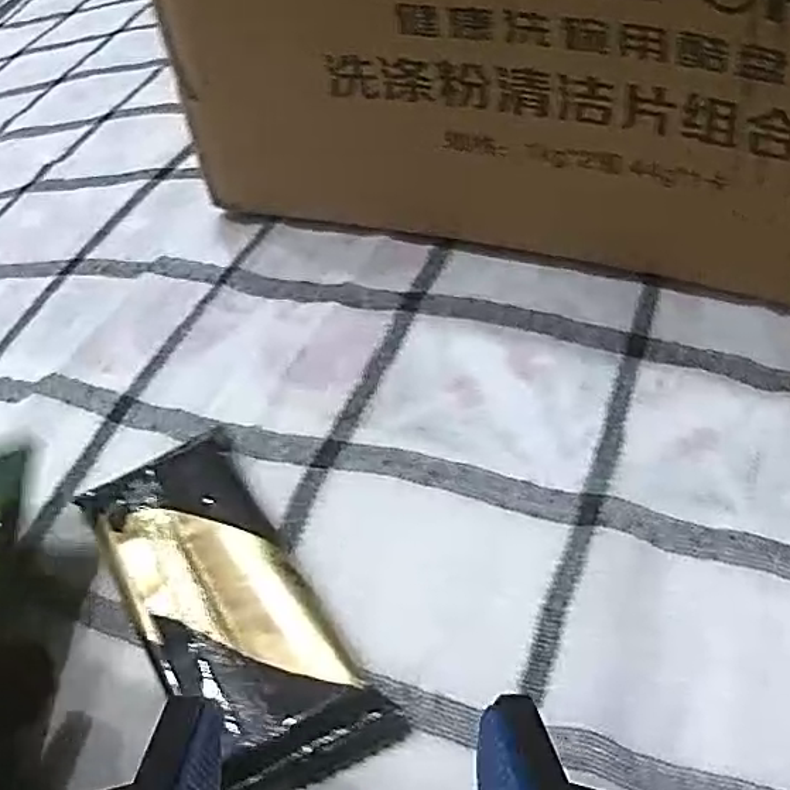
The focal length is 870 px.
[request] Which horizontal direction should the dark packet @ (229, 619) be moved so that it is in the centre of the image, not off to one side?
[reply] right
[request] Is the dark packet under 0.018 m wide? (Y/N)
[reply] N
